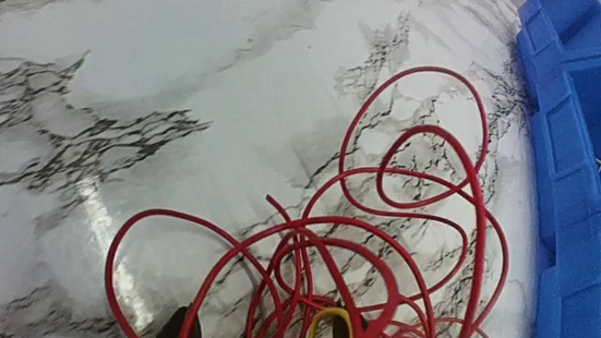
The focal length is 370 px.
In the left-right direction, how far is the compartmented blue plastic bin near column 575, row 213 from the fingers in m? right: 0.185 m
How far must the end effector move forward until its tips are level with the compartmented blue plastic bin in m? 0.065 m
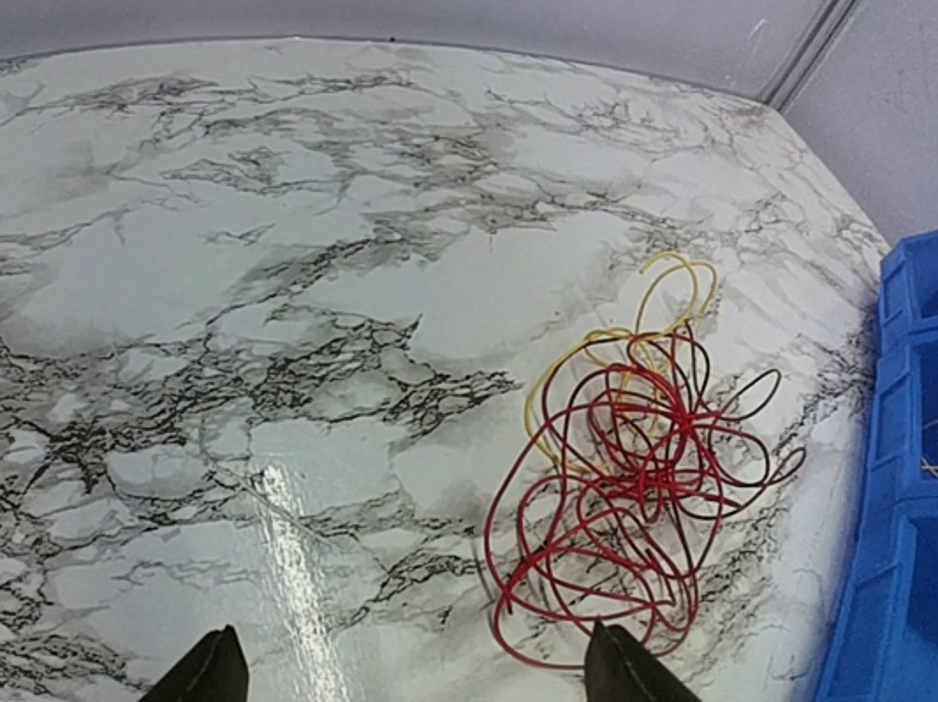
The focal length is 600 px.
In the left-right direction, how far is the compartmented blue plastic bin near column 882, row 648 from the fingers in m? right: 0.204 m
How far must the end effector move forward until its tips are level with the compartmented blue plastic bin near column 882, row 648 in m? 0.048 m
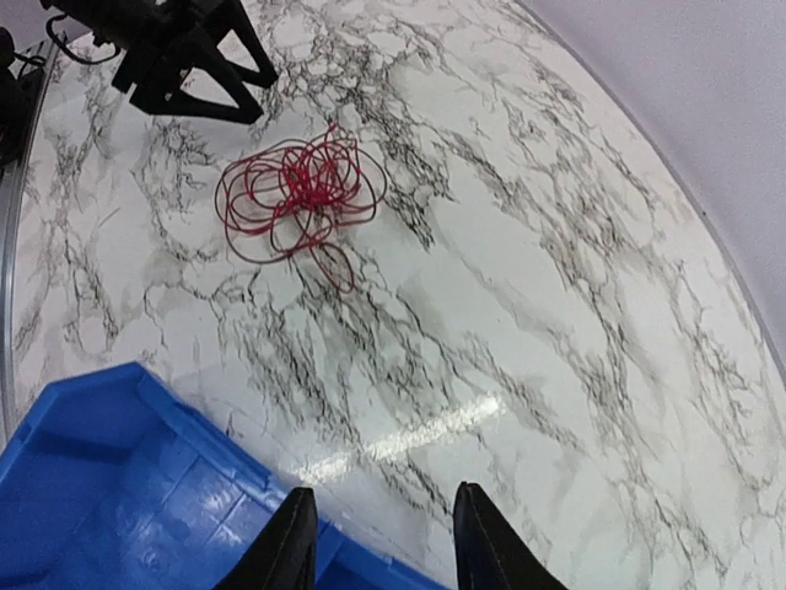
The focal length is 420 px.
In the left-right direction, how far is the blue bin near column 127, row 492 from the fingers in m? left: 0.183 m
How far must the end effector move forward until its tips are level with the blue bin in m? 0.094 m
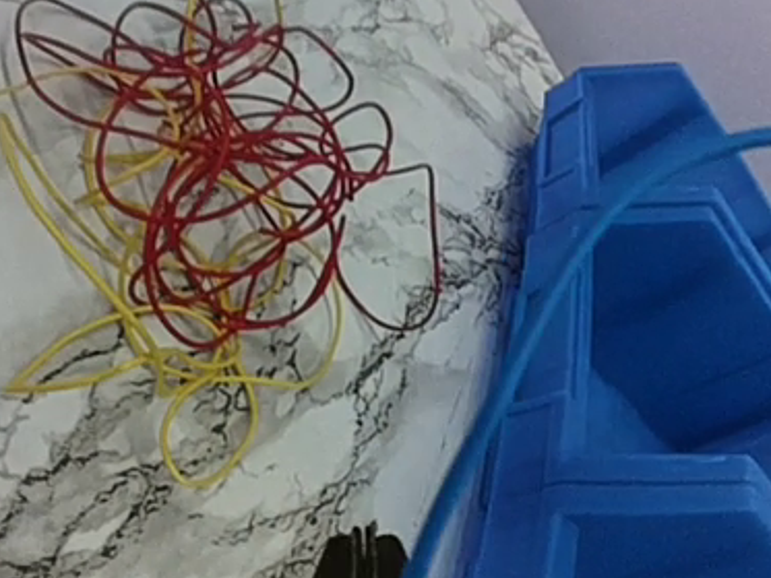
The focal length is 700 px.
In the left-right direction, how far is the compartmented blue plastic bin near column 650, row 550 from the fingers in m? right: 0.104 m
How far must the end effector move forward until its tips are level with the compartmented blue plastic bin near column 650, row 550 in m? 0.082 m
